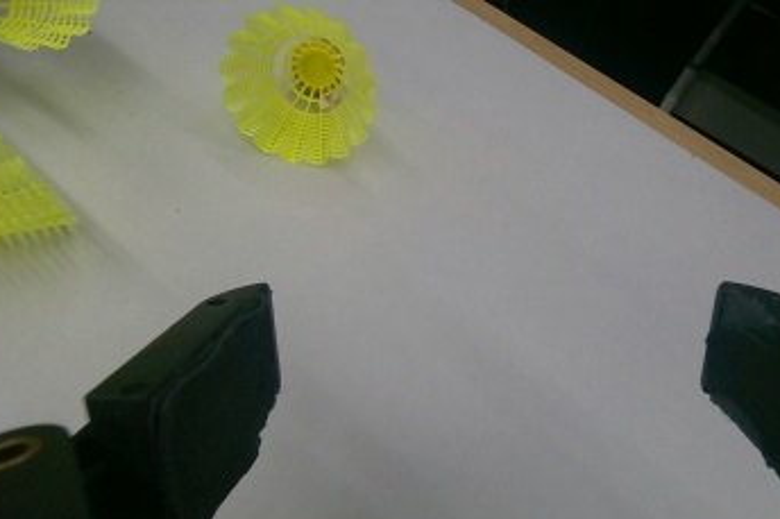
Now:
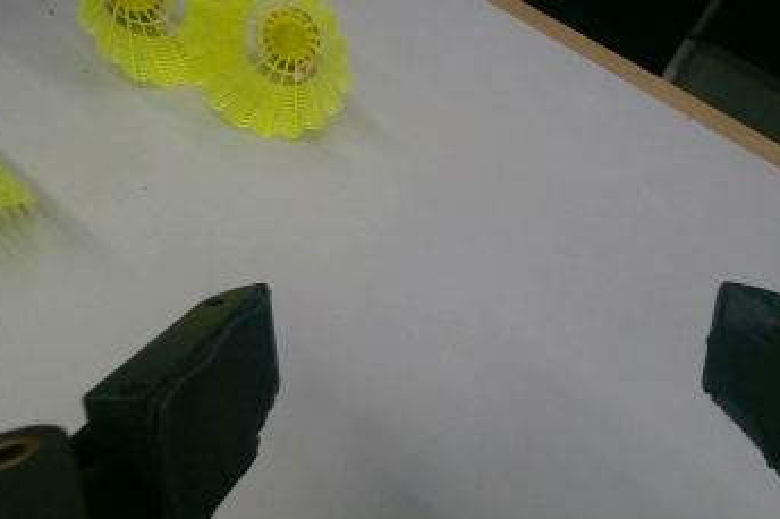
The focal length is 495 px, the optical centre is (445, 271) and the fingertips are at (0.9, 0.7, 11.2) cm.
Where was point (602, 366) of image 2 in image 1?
[599, 381]
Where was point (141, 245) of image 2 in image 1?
[174, 267]
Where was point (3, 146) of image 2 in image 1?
[46, 166]
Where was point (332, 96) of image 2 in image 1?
[356, 126]
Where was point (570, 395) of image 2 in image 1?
[568, 409]
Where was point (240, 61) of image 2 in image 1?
[269, 88]
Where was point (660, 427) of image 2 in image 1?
[653, 437]
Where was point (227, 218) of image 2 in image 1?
[254, 241]
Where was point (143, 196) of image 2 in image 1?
[176, 218]
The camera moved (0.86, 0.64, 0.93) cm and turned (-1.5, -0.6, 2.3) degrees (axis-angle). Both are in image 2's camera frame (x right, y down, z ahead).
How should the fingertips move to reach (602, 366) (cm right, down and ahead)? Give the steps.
Match in image 1: (599, 381)
Lens distortion: too large to triangulate
Estimated depth ≈ 18.1 cm
Right of the camera = (x - centre x) × depth / focal length = (602 - 445) × 18.1 / 495 = 5.7 cm
Down from the camera = (y - centre y) × depth / focal length = (366 - 271) × 18.1 / 495 = 3.5 cm
From the fingertips = (right, down, depth) - fingertips = (5.7, 3.5, 18.1) - (0.9, 0.7, 11.2) = (4.8, 2.8, 6.9) cm
If I closed now, would that point be between the fingertips? no
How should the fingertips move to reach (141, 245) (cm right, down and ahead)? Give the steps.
Match in image 1: (174, 267)
Lens distortion: small
With the camera's turn undone = (174, 267) rotated by (1.5, 0.6, -2.3) degrees = (180, 265)
Parallax in x = 180 - 141 = 39 px
Pixels from centre = 180 - 445 = -265 px
Depth = (focal length × move right - pixels from centre × move ahead) / parallax = (495 × 0.86 - (-265) × 0.93) / 39 = (425.7 - (-246.45)) / 39 = 672.15 / 39 = 17.2 cm
Right of the camera = (x - centre x) × depth / focal length = (141 - 445) × 17.2 / 495 = -10.6 cm
Down from the camera = (y - centre y) × depth / focal length = (245 - 271) × 17.2 / 495 = -0.9 cm
From the fingertips = (right, down, depth) - fingertips = (-10.6, -0.9, 17.2) - (0.9, 0.7, 11.2) = (-11.5, -1.6, 6.0) cm
If I closed now, would that point be between the fingertips? no
